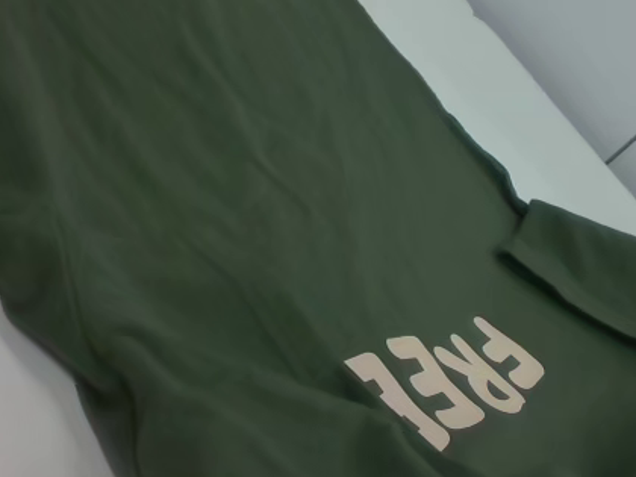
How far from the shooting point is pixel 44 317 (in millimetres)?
287

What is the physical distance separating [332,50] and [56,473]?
420mm

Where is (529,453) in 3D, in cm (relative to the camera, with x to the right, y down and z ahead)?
(10.0, 10.3, 43.6)

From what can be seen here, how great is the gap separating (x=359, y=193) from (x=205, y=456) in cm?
25.4

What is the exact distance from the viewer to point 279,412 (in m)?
0.32

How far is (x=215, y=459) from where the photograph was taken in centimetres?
27.6

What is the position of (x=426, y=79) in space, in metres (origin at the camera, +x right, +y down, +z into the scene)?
(0.086, -0.126, 0.735)

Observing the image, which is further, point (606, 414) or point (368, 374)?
point (606, 414)

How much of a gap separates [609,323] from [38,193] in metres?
0.39

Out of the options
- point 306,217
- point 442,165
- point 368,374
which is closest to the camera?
point 368,374

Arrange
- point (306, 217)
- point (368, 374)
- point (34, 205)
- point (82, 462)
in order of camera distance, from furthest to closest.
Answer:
point (306, 217) > point (368, 374) > point (34, 205) > point (82, 462)

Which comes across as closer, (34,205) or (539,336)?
(34,205)

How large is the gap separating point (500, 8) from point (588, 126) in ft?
0.56

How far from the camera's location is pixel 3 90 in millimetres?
324

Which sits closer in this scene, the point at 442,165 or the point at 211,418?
the point at 211,418

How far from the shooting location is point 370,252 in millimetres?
465

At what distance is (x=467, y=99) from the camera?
2.542 ft

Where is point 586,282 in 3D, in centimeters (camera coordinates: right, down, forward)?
(17.7, 2.9, 60.5)

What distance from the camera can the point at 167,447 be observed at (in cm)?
27.2

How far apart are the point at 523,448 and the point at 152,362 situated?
0.22m

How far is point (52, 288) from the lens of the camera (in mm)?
292

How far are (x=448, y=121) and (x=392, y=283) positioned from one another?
230 millimetres

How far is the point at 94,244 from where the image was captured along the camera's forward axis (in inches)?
12.73
